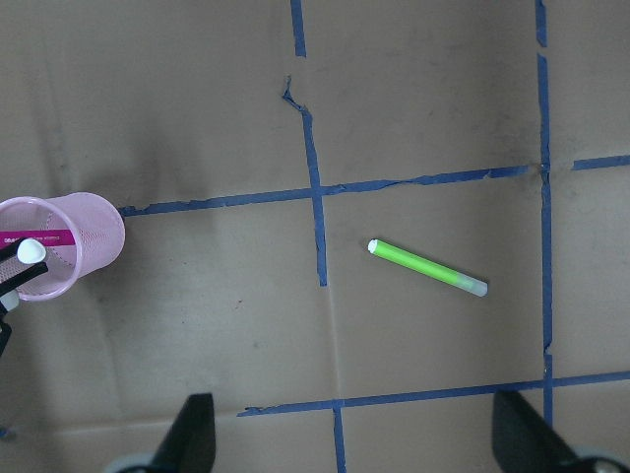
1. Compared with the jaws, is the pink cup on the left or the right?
Left.
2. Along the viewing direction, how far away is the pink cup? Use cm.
Approx. 41.3 cm.
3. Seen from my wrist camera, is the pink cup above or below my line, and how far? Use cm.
5.5 cm up.
